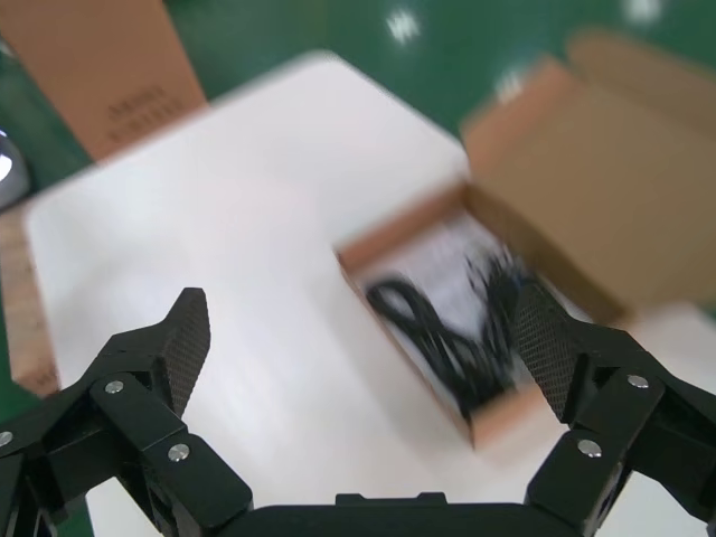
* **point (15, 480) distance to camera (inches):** 3
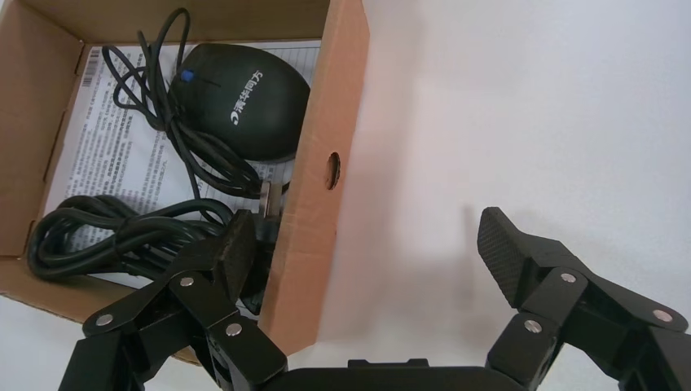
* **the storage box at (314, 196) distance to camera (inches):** 6
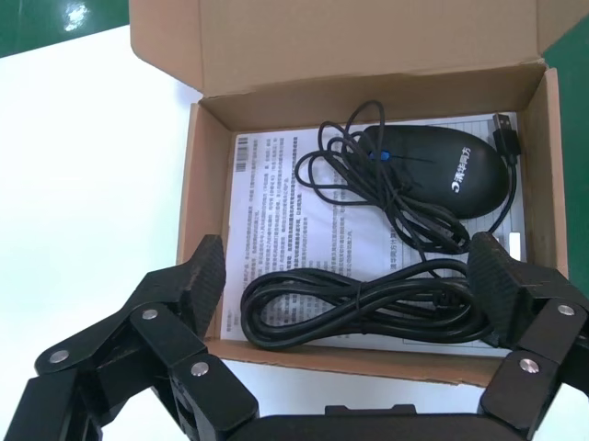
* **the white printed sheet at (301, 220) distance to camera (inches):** 12
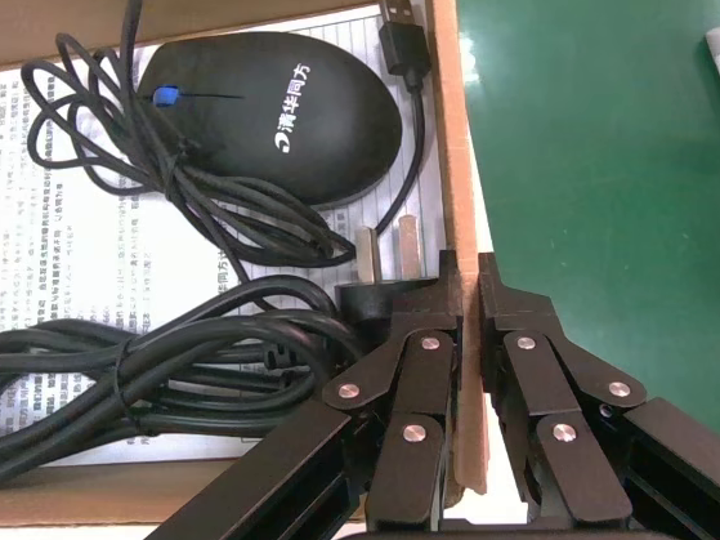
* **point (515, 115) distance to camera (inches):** 30
